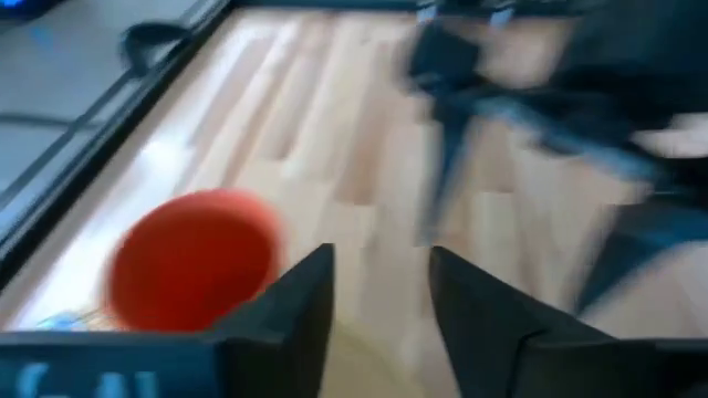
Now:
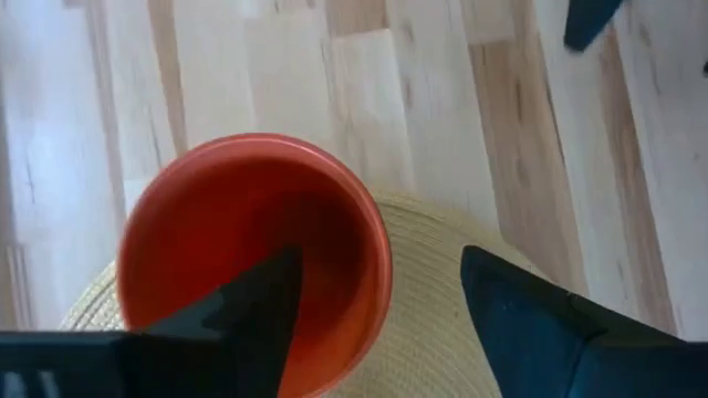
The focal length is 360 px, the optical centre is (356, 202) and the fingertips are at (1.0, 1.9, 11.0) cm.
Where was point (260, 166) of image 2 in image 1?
[234, 225]
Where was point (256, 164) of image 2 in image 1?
[232, 222]
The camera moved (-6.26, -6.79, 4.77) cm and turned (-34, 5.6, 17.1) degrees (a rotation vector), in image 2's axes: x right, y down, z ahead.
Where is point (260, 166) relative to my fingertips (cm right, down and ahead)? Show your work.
Same point in image 1: (234, 225)
Lens distortion: small
Corrected for the turn = (234, 225) rotated by (34, -5.6, -17.1) degrees = (154, 42)
Disparity in y = 42 - 166 = -124 px
Pixels from centre = 42 - 202 = -160 px
Depth = (focal length * move down - pixels from centre * move ahead) / disparity = (360 * (-6.79) - (-160) * 4.77) / (-124) = (-2444.4 - (-763.2)) / (-124) = -1681.2 / (-124) = 13.6 cm
Right of the camera = (x - centre x) * depth / focal length = (260 - 356) * 13.6 / 360 = -3.6 cm
Down from the camera = (y - centre y) * depth / focal length = (166 - 202) * 13.6 / 360 = -1.4 cm
Offset = (right, down, depth) - fingertips = (-3.6, -1.4, 13.6) - (1.0, 1.9, 11.0) = (-4.6, -3.3, 2.6) cm
Would closing now pinch that exact spot? no
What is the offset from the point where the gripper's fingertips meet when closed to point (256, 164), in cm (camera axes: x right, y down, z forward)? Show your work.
Same point in image 1: (232, 222)
Lens distortion: small
Corrected for the turn = (232, 222) rotated by (34, -5.6, -17.1) degrees = (150, 39)
Disparity in y = 39 - 164 = -125 px
Pixels from centre = 39 - 202 = -163 px
Depth = (focal length * move down - pixels from centre * move ahead) / disparity = (360 * (-6.79) - (-163) * 4.77) / (-125) = (-2444.4 - (-777.51)) / (-125) = -1666.89 / (-125) = 13.3 cm
Right of the camera = (x - centre x) * depth / focal length = (256 - 356) * 13.3 / 360 = -3.7 cm
Down from the camera = (y - centre y) * depth / focal length = (164 - 202) * 13.3 / 360 = -1.4 cm
Offset = (right, down, depth) - fingertips = (-3.7, -1.4, 13.3) - (1.0, 1.9, 11.0) = (-4.7, -3.3, 2.3) cm
Would closing now pinch that exact spot? no
